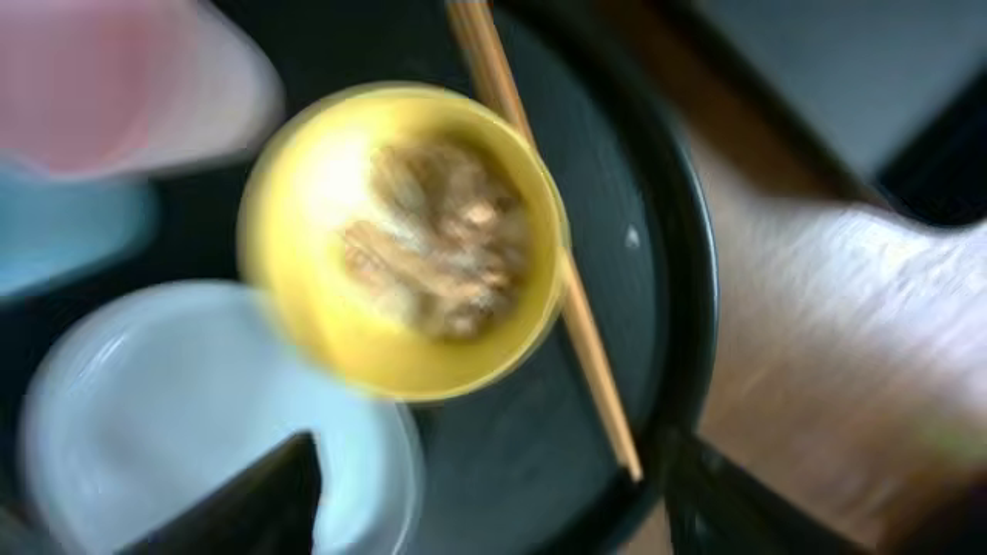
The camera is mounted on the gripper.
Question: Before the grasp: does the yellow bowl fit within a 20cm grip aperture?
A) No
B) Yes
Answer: B

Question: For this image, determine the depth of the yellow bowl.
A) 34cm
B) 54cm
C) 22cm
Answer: C

